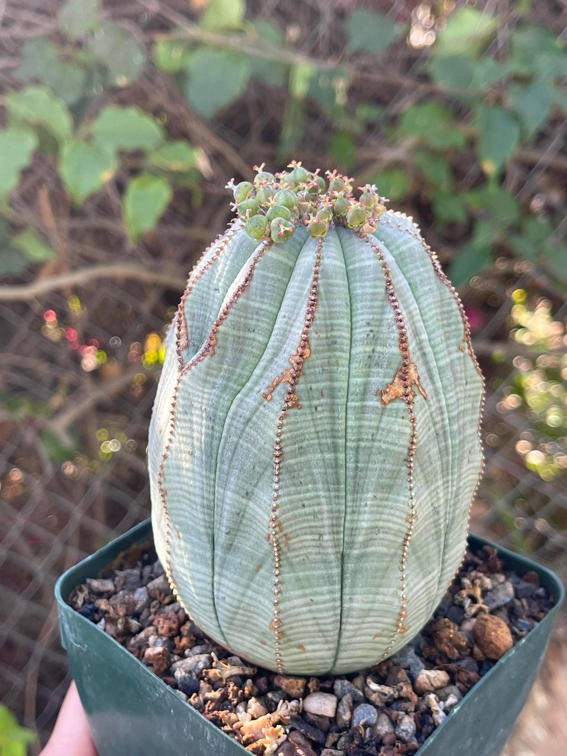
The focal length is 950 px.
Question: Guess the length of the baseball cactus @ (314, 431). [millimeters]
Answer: 119 mm

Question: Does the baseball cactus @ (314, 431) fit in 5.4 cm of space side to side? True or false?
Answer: False

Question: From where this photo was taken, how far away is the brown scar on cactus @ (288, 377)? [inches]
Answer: 8.5 in

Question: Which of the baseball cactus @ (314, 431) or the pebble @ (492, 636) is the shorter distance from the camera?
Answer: The baseball cactus

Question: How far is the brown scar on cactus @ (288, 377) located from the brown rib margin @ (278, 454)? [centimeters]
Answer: 1.8 cm

